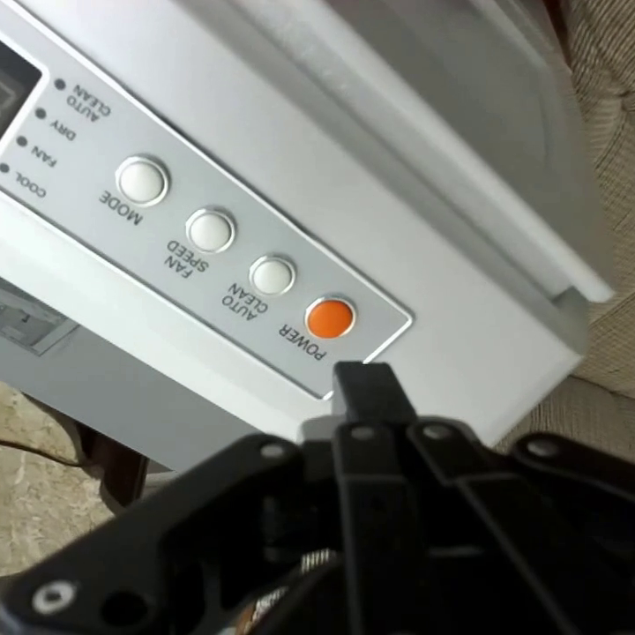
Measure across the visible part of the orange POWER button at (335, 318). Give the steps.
Real span ≈ 1.7 cm
Endpoints: (305, 318), (354, 318)
Span in the image = 354 - 305 = 49 px
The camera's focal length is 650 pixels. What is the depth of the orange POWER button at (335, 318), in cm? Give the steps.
Depth = focal length · real span / span in the image = 650 · 1.7 / 49 = 22.6 cm
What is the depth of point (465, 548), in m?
0.099
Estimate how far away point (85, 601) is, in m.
0.084
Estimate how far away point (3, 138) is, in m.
0.187
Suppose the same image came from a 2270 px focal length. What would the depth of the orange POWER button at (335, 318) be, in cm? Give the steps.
Depth = focal length · real span / span in the image = 2270 · 1.7 / 49 = 78.8 cm
